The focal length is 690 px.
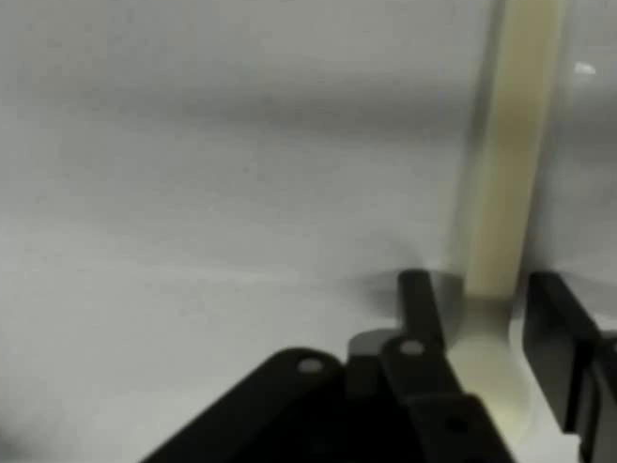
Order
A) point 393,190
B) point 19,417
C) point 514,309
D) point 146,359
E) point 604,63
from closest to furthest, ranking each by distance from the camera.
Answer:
point 604,63 < point 393,190 < point 514,309 < point 146,359 < point 19,417

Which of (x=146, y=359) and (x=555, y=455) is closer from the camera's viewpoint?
(x=146, y=359)

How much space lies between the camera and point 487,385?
0.18 metres

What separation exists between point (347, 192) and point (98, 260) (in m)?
0.06

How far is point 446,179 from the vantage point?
0.15 m

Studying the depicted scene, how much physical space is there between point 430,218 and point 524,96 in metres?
0.04

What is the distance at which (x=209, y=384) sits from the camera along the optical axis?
0.20 meters

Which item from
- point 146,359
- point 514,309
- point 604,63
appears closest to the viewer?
point 604,63

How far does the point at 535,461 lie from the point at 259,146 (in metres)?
0.15

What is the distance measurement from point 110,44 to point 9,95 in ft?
0.08

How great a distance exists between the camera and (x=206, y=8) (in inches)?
4.98

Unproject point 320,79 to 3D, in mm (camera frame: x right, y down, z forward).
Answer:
(3, -29, 135)

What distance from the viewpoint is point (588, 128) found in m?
0.14

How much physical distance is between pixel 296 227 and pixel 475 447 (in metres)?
0.08

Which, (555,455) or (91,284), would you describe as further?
(555,455)

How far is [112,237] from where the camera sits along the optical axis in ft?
0.54

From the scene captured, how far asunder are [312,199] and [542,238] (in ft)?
0.18

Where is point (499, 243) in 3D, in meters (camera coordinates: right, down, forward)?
(0.044, 0.003, 0.156)

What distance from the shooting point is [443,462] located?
0.09m

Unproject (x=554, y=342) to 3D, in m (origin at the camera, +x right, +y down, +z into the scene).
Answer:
(0.054, 0.024, 0.147)

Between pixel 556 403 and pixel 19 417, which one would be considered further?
pixel 19 417

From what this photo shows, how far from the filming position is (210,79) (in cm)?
13.6

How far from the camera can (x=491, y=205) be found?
151mm
